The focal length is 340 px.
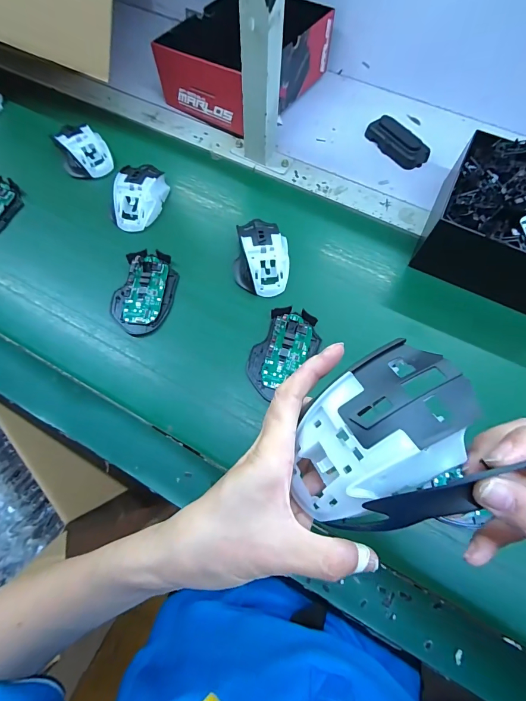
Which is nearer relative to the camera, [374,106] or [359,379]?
[359,379]

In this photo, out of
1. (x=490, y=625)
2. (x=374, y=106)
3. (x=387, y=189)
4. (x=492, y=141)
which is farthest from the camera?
(x=374, y=106)

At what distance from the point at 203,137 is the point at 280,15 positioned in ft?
0.701

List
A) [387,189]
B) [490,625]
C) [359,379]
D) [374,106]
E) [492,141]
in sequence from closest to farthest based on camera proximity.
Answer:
[359,379], [490,625], [492,141], [387,189], [374,106]

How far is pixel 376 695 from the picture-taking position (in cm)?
23.9

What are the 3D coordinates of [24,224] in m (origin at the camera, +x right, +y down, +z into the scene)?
(-0.339, -0.179, 0.471)

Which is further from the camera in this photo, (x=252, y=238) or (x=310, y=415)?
(x=252, y=238)

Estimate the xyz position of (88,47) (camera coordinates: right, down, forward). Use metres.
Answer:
(-0.239, -0.415, 0.449)

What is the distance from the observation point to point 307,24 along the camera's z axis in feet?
1.626

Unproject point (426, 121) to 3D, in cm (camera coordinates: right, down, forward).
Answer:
(28.1, -39.4, 57.7)

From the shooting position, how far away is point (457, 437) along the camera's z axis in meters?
0.177

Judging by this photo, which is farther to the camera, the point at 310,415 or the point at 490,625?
the point at 490,625

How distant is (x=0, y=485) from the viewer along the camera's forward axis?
609 mm

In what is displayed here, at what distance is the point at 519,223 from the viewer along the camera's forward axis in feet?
1.275

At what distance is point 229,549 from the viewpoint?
6.66 inches

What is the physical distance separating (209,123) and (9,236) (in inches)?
13.95

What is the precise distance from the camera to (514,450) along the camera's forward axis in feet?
0.512

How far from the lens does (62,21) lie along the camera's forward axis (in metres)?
0.435

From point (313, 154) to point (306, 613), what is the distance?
0.621m

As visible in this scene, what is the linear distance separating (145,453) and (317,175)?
463mm

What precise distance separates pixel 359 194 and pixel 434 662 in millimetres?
549

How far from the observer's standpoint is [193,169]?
51.9 cm

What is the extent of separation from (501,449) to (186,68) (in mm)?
628
